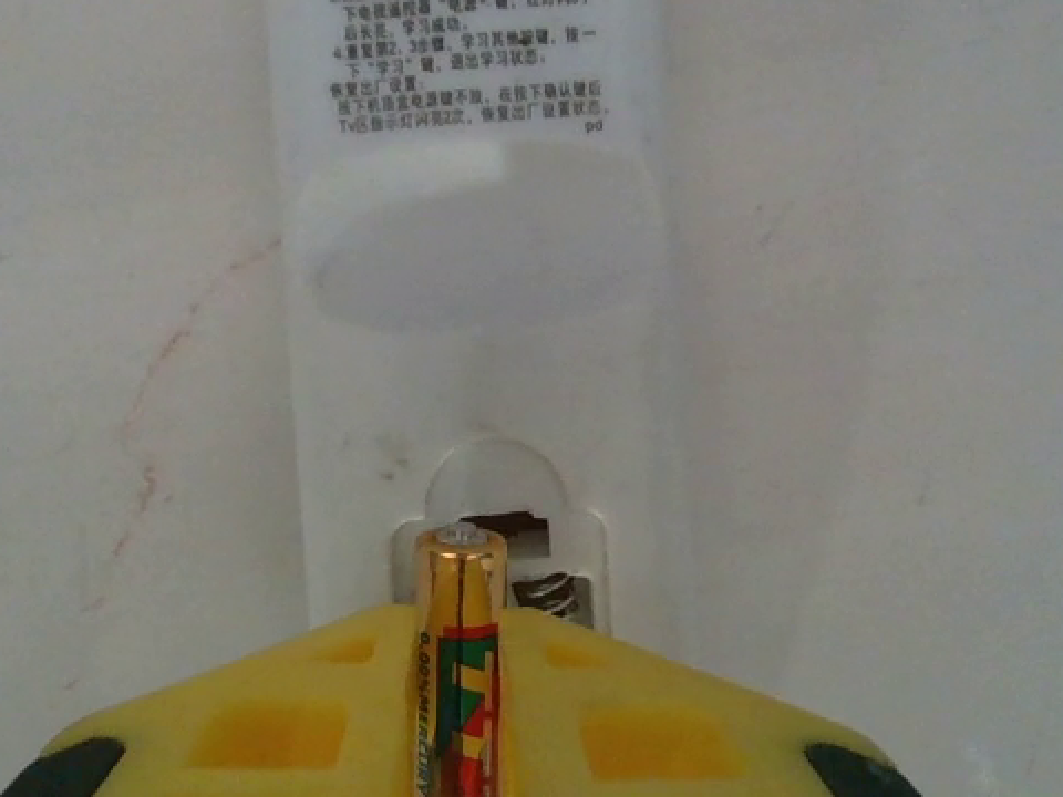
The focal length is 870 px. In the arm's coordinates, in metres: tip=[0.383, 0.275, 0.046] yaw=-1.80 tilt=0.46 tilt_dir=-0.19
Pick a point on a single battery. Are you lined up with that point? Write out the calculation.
Single battery: pixel (459, 685)
Where the gripper would land: (462, 652)
Offset right in the image: about 0.000 m
Offset up in the image: about -0.001 m
Image right, in the arm's axes = (cos(yaw), sin(yaw)) = (cos(-1.80), sin(-1.80)) = (-0.227, -0.974)
Image up, in the arm's axes = (-sin(yaw), cos(yaw)) = (0.974, -0.227)
Move = offset right * image right + offset up * image up = 0.000 * (-0.227, -0.974) + (-0.001) * (0.974, -0.227) = (-0.001, 0.000) m
Goal = tip + move = (0.383, 0.275) + (-0.001, 0.000) = (0.382, 0.275) m
Distance to move = sqrt((-0.001)^2 + 0.000^2) = 0.001 m
Lined up (within 0.02 m)? 0.001 < 0.02, so yes
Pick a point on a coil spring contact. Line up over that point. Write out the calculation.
Coil spring contact: pixel (554, 590)
Where the gripper would land: (462, 652)
Offset right in the image: about 0.011 m
Offset up in the image: about 0.005 m
Image right, in the arm's axes = (cos(yaw), sin(yaw)) = (cos(-1.80), sin(-1.80)) = (-0.227, -0.974)
Image up, in the arm's axes = (-sin(yaw), cos(yaw)) = (0.974, -0.227)
Move = offset right * image right + offset up * image up = 0.011 * (-0.227, -0.974) + 0.005 * (0.974, -0.227) = (0.002, -0.012) m
Goal = tip + move = (0.383, 0.275) + (0.002, -0.012) = (0.385, 0.263) m
Distance to move = sqrt(0.002^2 + (-0.012)^2) = 0.012 m
Lined up to begin with (within 0.02 m)? 0.012 < 0.02, so yes
